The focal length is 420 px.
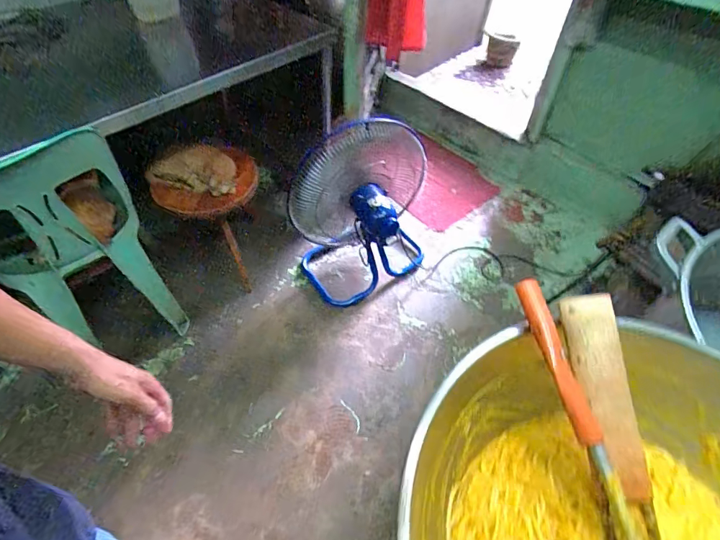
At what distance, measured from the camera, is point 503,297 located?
1.431m

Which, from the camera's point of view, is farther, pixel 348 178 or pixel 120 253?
pixel 348 178

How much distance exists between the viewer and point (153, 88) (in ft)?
2.743

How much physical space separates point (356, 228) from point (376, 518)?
84.5cm

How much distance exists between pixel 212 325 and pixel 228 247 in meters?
0.276

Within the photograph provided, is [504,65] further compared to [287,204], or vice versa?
[504,65]

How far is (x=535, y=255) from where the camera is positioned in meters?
1.564

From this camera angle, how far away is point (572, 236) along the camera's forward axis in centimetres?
155.3

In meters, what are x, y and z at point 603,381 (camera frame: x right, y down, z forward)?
(0.257, 0.118, 0.442)

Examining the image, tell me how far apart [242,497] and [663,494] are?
98.9cm

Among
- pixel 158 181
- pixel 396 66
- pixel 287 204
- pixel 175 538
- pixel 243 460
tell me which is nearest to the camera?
pixel 175 538

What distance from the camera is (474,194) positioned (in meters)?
1.826

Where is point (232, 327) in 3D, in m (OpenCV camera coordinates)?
(-0.430, 0.195, 1.403)

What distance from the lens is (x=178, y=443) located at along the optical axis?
1.191 meters

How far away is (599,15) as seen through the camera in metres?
1.012

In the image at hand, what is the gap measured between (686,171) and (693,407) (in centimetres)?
114.8

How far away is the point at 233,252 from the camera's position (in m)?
1.469

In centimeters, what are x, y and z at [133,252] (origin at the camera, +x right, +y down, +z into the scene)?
(-63.4, -4.9, 116.6)

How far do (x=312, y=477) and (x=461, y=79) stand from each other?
2165 mm

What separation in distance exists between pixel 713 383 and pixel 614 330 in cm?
14.7

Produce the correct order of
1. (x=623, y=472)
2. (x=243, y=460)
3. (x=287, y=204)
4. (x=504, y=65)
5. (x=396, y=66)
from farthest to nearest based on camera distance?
1. (x=504, y=65)
2. (x=396, y=66)
3. (x=287, y=204)
4. (x=243, y=460)
5. (x=623, y=472)

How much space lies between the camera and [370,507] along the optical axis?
1077mm
